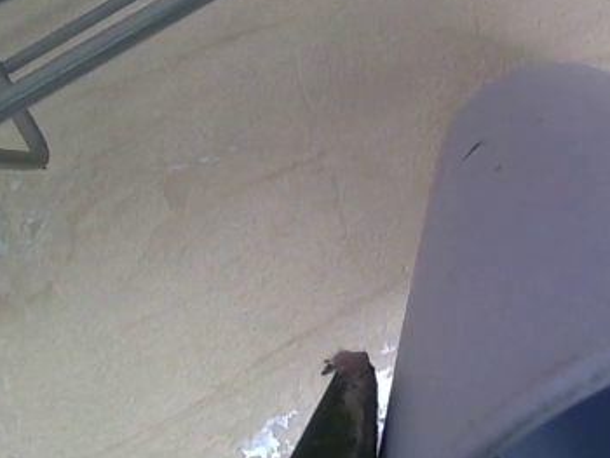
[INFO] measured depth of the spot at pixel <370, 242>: 0.209 m.
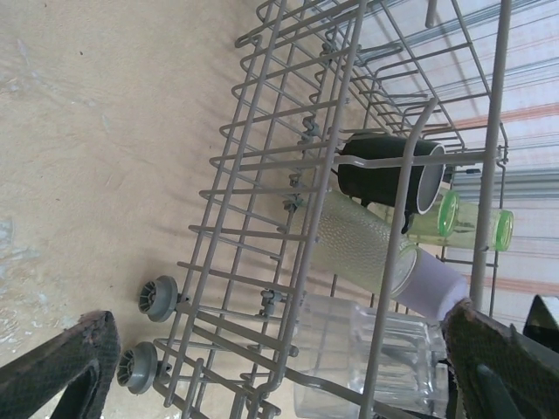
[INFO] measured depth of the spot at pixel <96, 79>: 0.252 m.
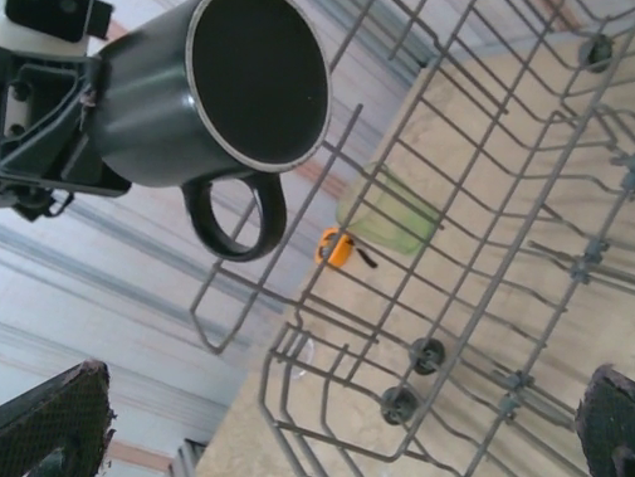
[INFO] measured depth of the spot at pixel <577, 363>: 0.357 m.
